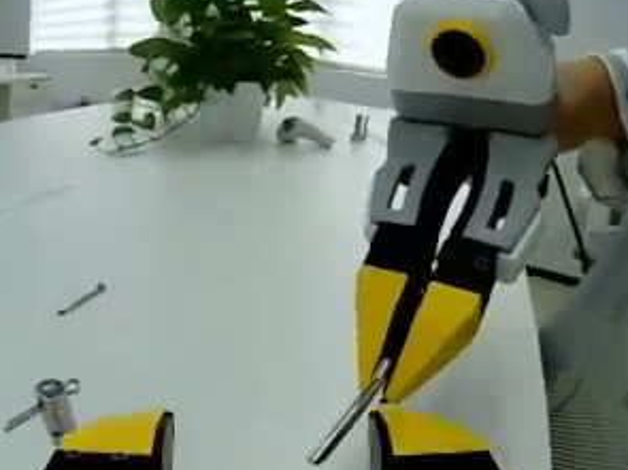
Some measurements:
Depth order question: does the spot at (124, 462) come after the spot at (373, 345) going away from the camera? no
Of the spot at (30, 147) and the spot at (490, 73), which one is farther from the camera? the spot at (30, 147)
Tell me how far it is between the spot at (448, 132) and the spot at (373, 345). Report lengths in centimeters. 10.5 centimetres
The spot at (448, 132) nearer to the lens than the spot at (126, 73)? yes
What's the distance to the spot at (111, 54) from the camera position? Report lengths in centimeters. 296.3 centimetres
